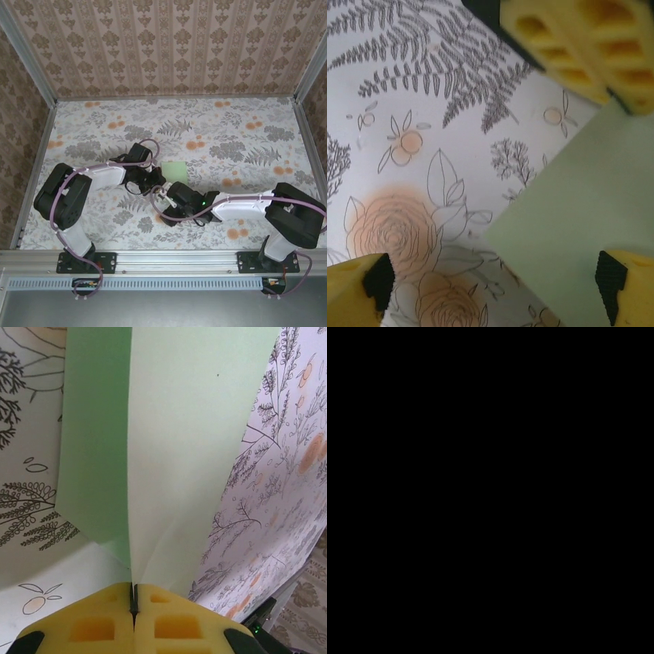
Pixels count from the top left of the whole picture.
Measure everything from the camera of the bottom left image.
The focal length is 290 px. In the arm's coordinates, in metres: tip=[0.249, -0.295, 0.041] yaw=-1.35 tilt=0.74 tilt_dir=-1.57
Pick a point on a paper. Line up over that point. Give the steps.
Paper: pixel (184, 426)
Spot straight below the gripper: (86, 554)
Error right in the picture ≈ 0.039 m
Error up in the picture ≈ 0.043 m
Picture right, in the arm's axes = (cos(yaw), sin(yaw)) = (cos(-1.35), sin(-1.35)) = (0.219, -0.976)
Picture up, in the arm's axes = (-sin(yaw), cos(yaw)) = (0.976, 0.219)
Move = error right × picture right + error up × picture up = 0.039 × (0.219, -0.976) + 0.043 × (0.976, 0.219) = (0.051, -0.029) m
Goal = tip + move = (0.249, -0.295) + (0.051, -0.029) = (0.300, -0.324) m
Distance to move = √(0.051² + (-0.029)²) = 0.059 m
Lined up to begin with (within 0.02 m)? 0.059 ≥ 0.02, so no
